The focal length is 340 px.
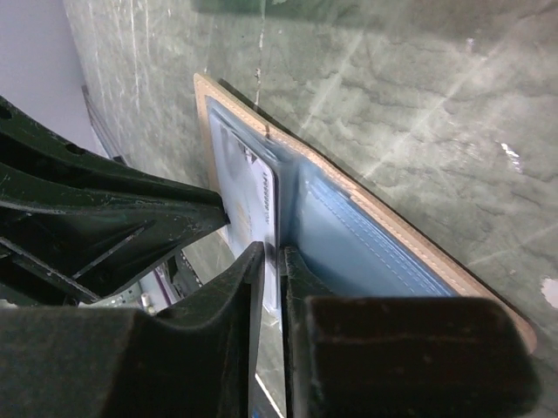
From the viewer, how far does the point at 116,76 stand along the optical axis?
1.136ft

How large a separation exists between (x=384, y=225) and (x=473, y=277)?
0.027 metres

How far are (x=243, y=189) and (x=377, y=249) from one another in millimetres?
73

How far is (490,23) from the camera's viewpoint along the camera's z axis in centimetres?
6.5

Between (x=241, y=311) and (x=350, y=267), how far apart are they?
0.052 m

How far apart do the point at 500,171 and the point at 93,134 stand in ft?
2.323

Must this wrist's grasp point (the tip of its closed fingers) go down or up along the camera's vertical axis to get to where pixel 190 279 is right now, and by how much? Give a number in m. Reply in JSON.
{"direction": "down", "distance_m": 0.058}

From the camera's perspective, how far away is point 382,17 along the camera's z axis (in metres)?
0.083

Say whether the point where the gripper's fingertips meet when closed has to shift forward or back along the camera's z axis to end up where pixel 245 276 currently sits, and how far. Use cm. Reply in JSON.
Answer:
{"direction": "back", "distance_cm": 4.8}

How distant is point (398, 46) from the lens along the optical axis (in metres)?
0.082

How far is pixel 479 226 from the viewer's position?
0.079m

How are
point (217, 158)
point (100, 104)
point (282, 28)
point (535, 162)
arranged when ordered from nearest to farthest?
point (535, 162) → point (282, 28) → point (217, 158) → point (100, 104)

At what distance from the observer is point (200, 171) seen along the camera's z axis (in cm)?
22.6

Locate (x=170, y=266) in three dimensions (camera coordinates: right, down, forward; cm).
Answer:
(-13.0, 6.8, 38.5)

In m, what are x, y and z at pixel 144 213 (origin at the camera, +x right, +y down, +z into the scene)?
(-0.069, 0.004, 0.167)

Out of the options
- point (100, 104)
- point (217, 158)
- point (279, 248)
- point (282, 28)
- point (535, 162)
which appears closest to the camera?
point (535, 162)

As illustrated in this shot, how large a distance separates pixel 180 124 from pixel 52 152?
0.083 metres

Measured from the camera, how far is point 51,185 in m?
0.152

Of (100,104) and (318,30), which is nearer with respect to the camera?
(318,30)

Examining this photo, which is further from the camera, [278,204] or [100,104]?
[100,104]

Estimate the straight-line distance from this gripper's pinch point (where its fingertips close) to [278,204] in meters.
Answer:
0.024

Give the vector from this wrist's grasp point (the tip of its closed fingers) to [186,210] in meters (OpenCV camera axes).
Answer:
(-0.047, -0.015, 0.024)

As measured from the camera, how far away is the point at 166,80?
225 millimetres

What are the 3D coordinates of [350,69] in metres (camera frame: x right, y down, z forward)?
(0.018, -0.039, 0.096)

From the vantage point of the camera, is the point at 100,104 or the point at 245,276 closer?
the point at 245,276

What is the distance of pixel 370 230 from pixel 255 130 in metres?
0.062

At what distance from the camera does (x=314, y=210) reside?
124mm
